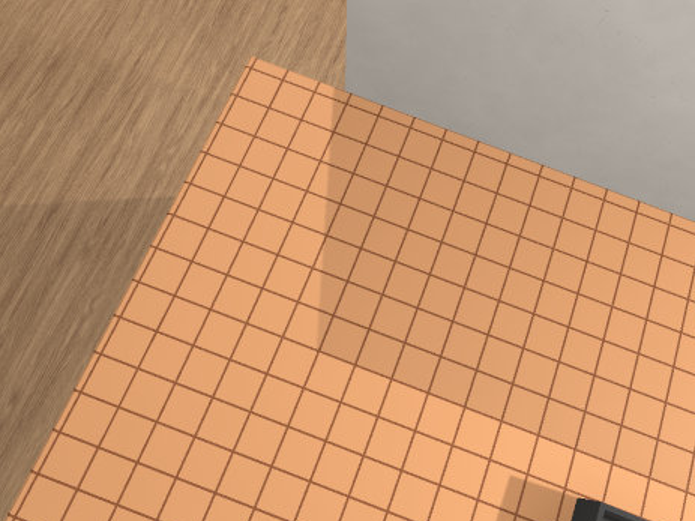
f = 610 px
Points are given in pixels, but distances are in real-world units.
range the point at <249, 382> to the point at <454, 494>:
13.2 cm
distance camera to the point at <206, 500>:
33.8 cm
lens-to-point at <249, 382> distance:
35.8 cm
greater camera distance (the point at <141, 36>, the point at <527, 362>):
the point at <141, 36>
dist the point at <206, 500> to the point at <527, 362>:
19.8 cm
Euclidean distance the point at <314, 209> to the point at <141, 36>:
102.6 cm
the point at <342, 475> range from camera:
34.3 cm
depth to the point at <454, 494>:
34.0 cm
